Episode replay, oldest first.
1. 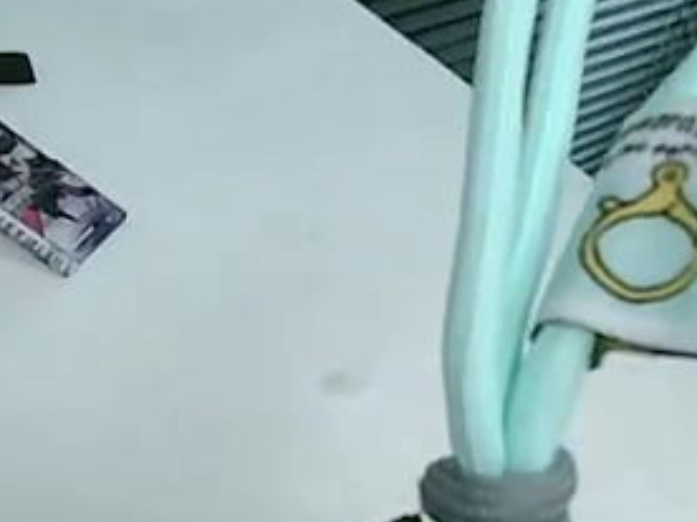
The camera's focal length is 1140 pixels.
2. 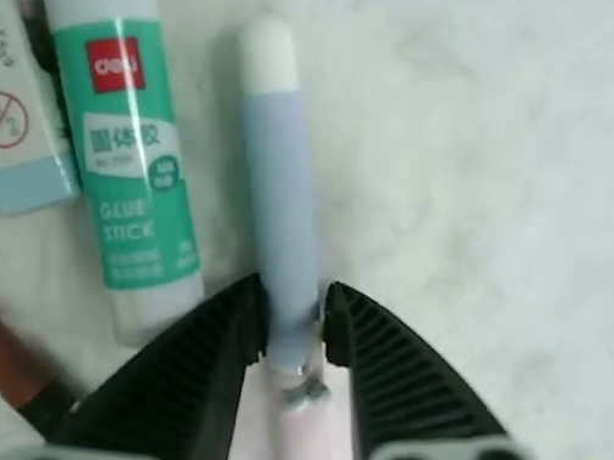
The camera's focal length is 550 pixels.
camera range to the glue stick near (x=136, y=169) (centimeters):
10
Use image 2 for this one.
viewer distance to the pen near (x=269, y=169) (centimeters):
11
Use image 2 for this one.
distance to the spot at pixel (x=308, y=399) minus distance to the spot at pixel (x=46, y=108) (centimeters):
3
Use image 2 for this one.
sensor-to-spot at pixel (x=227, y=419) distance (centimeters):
11
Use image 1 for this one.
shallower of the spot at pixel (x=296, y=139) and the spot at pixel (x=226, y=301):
spot at pixel (x=226, y=301)
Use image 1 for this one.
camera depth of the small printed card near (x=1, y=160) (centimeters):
54
